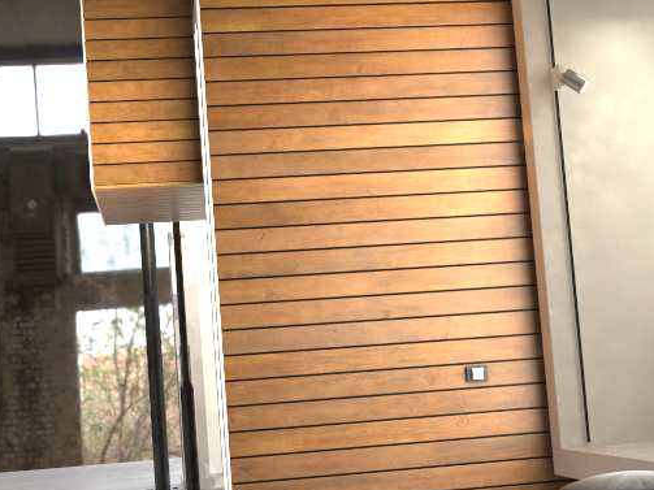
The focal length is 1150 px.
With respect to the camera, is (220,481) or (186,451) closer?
(186,451)

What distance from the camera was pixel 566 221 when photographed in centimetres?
619

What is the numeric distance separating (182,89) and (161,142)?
372mm

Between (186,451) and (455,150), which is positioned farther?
(186,451)

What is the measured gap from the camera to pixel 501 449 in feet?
20.3

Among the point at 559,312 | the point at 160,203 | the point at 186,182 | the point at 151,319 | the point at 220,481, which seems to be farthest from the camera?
the point at 151,319

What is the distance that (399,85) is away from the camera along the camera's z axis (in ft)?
20.9

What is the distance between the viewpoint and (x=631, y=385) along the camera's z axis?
614 cm

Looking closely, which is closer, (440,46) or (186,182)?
(440,46)

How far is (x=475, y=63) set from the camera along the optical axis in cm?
644

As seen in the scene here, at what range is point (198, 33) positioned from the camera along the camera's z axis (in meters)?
6.25

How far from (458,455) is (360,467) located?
53 cm

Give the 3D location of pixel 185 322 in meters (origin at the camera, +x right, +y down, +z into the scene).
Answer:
(-1.16, 0.64, 9.39)

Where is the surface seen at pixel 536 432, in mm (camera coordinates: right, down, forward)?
(1140, 1020, 6241)

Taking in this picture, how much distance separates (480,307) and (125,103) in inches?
105

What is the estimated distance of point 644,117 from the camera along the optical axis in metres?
6.35

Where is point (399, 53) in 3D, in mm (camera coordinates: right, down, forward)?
(401, -1051, 6390)

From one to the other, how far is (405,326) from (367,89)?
132 cm

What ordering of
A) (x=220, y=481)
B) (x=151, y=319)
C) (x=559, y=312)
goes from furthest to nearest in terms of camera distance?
(x=151, y=319)
(x=220, y=481)
(x=559, y=312)

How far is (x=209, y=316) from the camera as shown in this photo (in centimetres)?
1023

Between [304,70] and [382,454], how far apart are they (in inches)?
83.1

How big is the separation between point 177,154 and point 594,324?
9.33 ft

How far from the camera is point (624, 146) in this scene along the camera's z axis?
6.31 metres
